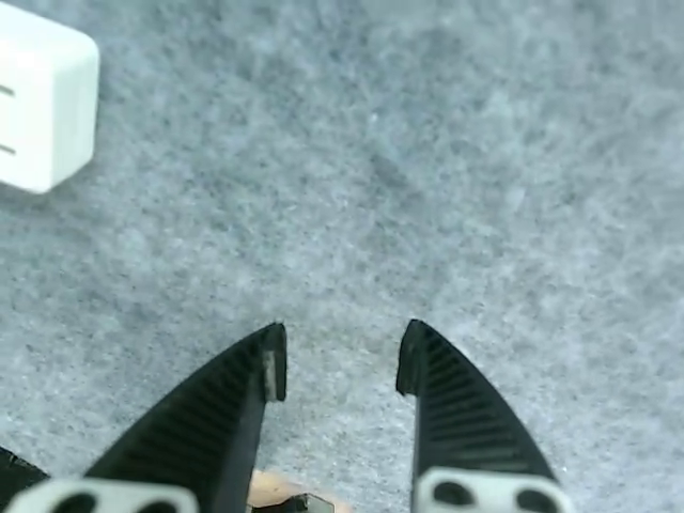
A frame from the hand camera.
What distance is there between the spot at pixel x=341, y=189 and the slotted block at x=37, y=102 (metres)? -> Approx. 0.064 metres.
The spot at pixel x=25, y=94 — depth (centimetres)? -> Approx. 9.0 centimetres.
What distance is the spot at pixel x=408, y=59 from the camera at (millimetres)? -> Approx. 103 millimetres.
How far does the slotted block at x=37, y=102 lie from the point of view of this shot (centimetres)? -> Approx. 9.1 centimetres.
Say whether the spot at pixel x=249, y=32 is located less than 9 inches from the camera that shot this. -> Yes.
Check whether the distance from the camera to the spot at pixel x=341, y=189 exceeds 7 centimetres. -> Yes.
